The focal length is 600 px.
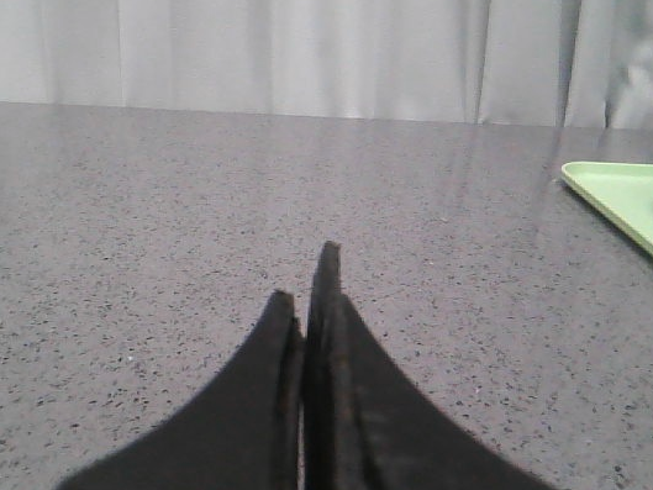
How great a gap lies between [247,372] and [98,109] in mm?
705

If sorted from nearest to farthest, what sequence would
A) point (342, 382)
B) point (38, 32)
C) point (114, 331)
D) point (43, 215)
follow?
1. point (342, 382)
2. point (114, 331)
3. point (43, 215)
4. point (38, 32)

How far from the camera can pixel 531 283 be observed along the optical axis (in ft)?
1.185

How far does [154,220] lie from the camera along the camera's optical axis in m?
0.418

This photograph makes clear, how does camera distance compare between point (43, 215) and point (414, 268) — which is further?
point (43, 215)

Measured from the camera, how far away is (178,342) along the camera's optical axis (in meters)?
0.287

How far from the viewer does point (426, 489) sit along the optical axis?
0.062 meters

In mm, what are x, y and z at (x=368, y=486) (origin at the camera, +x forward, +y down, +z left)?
(67, 26, -4)

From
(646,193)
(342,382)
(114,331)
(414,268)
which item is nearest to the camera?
(342,382)

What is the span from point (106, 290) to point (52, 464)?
12.4 cm

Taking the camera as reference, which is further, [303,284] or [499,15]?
[499,15]

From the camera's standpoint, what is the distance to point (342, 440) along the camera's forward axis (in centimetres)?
7.8

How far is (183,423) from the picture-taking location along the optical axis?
7.2 centimetres

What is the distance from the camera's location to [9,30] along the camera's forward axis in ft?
2.240

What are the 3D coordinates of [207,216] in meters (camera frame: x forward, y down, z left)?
(0.429, -0.020, 0.084)

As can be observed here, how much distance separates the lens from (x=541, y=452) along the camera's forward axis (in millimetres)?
237

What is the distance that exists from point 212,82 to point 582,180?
0.429 m

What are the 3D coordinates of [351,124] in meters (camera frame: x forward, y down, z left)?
(0.719, -0.145, -0.030)

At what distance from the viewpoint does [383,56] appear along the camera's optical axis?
0.716 m

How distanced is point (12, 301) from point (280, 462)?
28.6 cm

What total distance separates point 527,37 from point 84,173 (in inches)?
20.54

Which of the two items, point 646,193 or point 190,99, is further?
point 190,99
